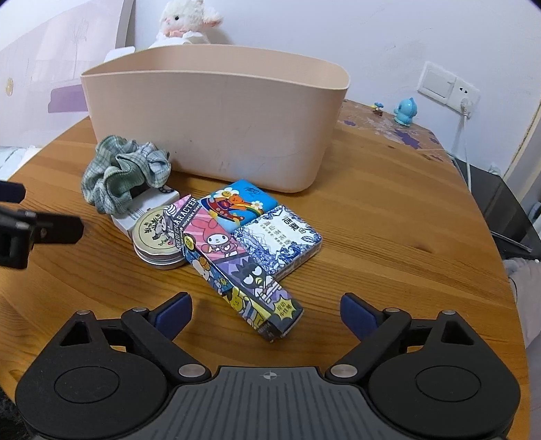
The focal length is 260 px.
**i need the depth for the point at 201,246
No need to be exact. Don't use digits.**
sixteen centimetres

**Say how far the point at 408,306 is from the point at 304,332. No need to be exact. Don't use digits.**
ten centimetres

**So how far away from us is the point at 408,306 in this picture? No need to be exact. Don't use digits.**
nineteen centimetres

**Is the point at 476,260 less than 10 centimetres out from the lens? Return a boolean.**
false

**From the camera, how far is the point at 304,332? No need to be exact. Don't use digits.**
sixteen centimetres

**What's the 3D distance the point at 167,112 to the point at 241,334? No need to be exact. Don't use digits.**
nineteen centimetres

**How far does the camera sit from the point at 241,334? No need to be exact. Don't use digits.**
sixteen centimetres

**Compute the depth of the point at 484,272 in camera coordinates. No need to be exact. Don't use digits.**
twenty-three centimetres

